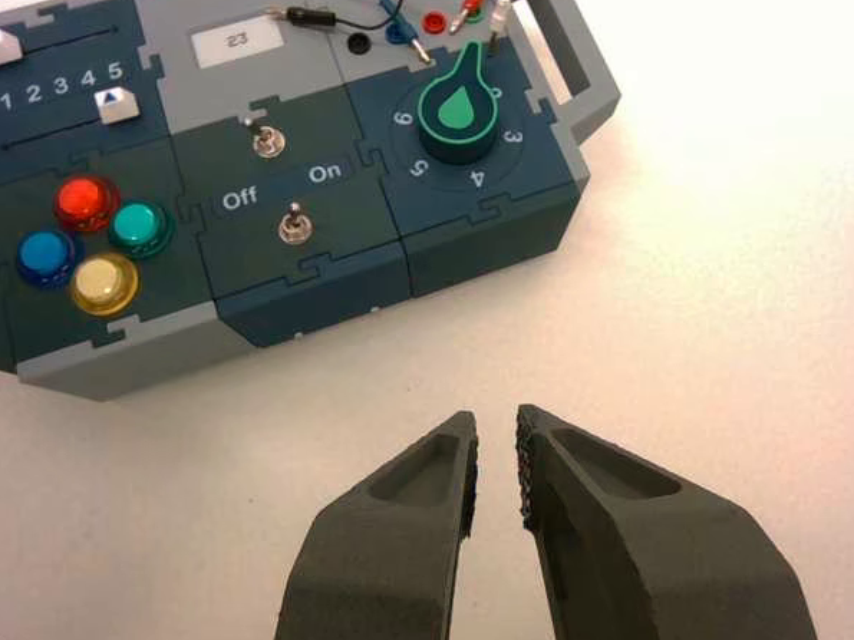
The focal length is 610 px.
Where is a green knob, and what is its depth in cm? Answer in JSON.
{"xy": [458, 104], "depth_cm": 31.8}
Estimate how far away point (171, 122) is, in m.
0.335
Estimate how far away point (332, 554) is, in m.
0.074
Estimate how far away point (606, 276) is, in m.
0.409
